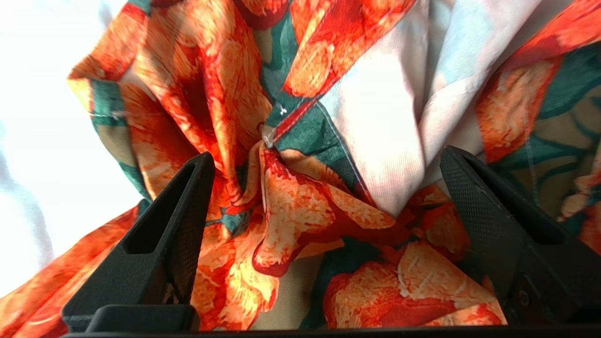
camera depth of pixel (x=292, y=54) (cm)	16.7
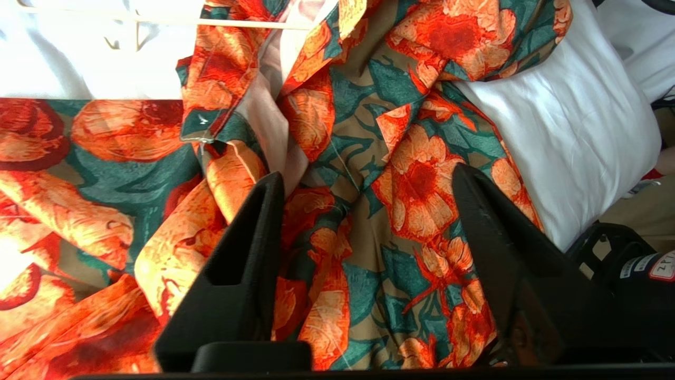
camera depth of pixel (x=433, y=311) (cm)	28.9
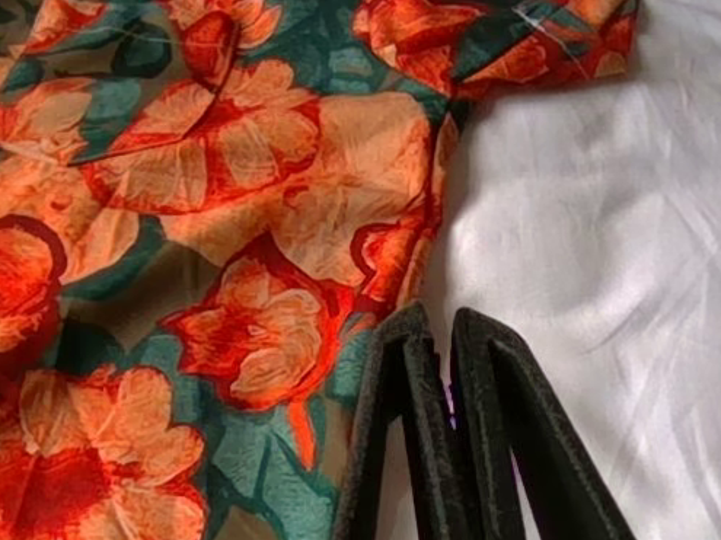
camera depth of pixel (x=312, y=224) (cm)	36.8
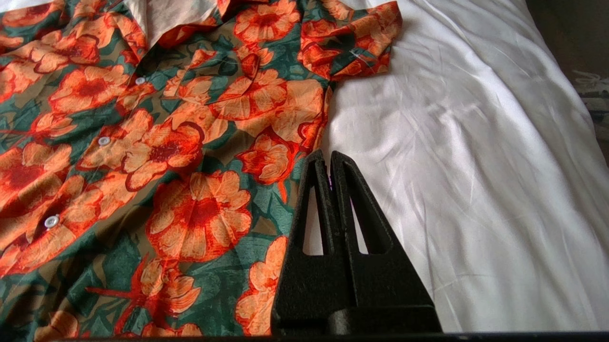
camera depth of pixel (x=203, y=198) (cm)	31.5
